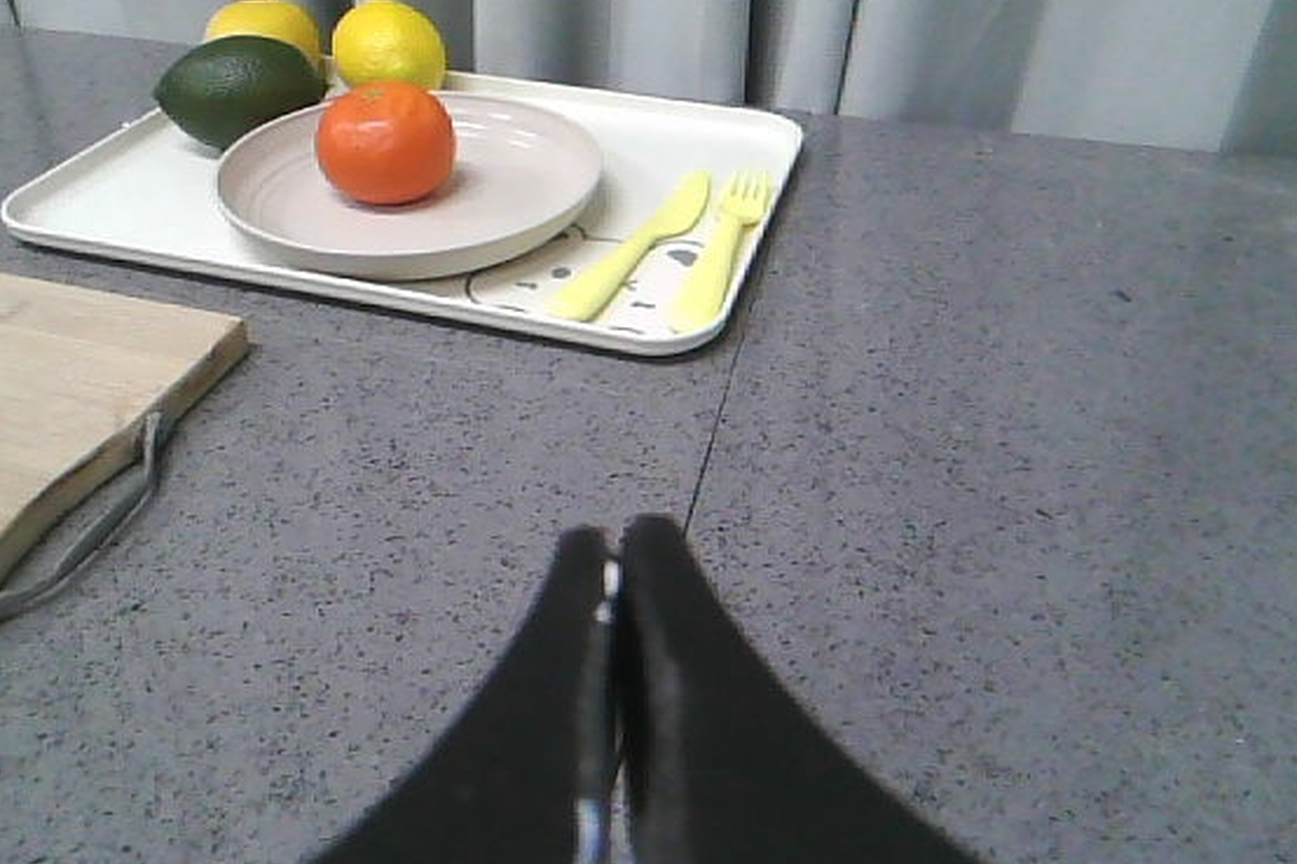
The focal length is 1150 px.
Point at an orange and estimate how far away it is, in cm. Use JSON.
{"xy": [387, 139], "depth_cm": 57.6}
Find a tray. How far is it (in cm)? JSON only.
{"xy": [136, 202], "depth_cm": 61.7}
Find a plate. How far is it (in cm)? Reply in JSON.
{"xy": [527, 169], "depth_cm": 65.9}
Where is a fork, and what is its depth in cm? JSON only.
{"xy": [745, 197], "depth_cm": 61.4}
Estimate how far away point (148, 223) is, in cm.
59.6
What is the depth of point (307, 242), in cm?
58.2
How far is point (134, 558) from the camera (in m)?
0.396
